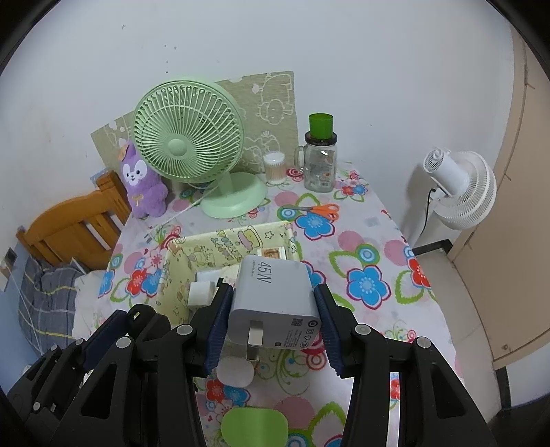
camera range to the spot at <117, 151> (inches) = 18.1
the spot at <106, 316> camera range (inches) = 12.9
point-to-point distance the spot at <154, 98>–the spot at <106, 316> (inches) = 17.2
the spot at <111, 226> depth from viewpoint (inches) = 24.5
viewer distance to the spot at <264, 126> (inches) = 19.7
